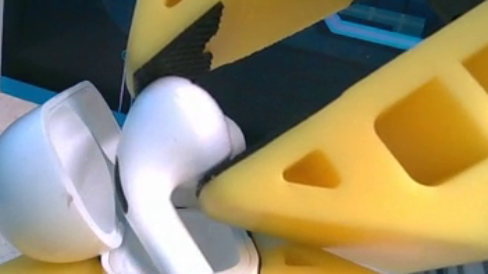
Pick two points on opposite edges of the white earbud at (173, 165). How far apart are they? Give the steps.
Actual span: about 2.4 cm
Edges: (154, 263), (190, 83)
Span in pixels = sqrt((190 - 154)^2 + (263 - 83)^2) = 184 px
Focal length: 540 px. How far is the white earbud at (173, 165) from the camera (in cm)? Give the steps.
Depth = focal length * actual span / span in pixels = 540 * 2.4 / 184 = 7.0 cm
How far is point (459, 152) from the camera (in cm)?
6.4
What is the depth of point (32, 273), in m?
0.076
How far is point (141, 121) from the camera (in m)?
0.074
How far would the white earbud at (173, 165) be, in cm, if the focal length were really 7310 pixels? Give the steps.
Depth = focal length * actual span / span in pixels = 7310 * 2.4 / 184 = 95.3 cm
